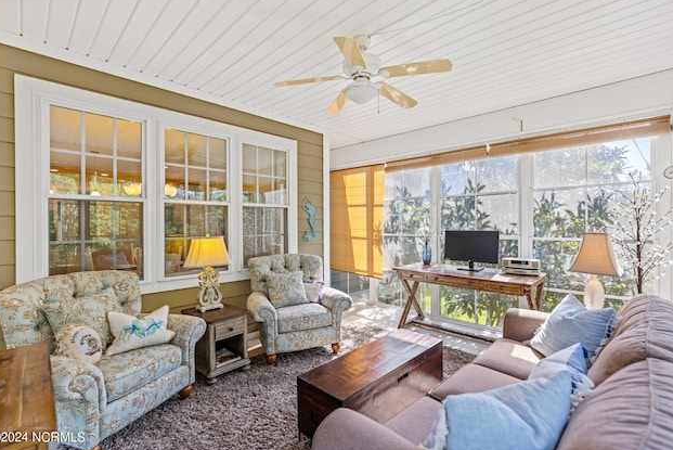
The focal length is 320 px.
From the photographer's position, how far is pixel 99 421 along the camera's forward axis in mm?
1861

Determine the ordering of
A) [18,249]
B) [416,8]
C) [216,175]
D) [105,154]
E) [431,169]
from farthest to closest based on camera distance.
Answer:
[431,169] > [216,175] > [105,154] > [18,249] > [416,8]

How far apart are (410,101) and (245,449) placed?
261 cm

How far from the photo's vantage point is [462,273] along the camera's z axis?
355cm

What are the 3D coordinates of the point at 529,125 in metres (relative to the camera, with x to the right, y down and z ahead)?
(2.13, -1.10, 3.53)

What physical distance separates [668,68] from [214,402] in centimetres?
465

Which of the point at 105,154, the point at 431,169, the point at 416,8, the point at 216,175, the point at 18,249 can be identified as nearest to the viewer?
the point at 416,8

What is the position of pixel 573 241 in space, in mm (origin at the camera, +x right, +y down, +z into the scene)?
(2484, 171, 3355)

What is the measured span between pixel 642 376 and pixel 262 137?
3781 millimetres

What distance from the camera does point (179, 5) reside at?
1.97m

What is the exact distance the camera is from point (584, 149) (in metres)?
3.32

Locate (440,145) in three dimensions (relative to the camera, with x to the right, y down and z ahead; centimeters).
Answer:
(138, -105, 427)

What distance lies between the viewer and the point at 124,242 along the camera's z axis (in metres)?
2.91

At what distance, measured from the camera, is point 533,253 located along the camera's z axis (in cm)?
363

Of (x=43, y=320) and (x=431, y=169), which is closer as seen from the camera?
(x=43, y=320)

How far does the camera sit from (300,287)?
3.51 m

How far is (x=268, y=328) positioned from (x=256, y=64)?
234 centimetres

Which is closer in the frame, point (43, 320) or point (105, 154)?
point (43, 320)

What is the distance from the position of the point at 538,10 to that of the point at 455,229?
270 centimetres

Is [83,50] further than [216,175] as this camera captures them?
No

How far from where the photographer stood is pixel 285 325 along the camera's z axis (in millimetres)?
3068

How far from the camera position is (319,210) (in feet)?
15.0

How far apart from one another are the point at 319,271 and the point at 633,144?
3413 mm
